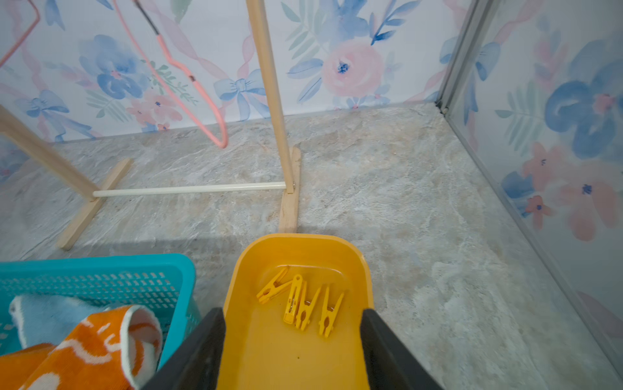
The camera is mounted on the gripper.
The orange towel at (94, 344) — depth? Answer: Around 213 mm
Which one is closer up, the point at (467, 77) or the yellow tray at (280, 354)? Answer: The yellow tray at (280, 354)
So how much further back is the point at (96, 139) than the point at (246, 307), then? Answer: Around 325 mm
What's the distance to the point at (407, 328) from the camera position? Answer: Around 270 mm
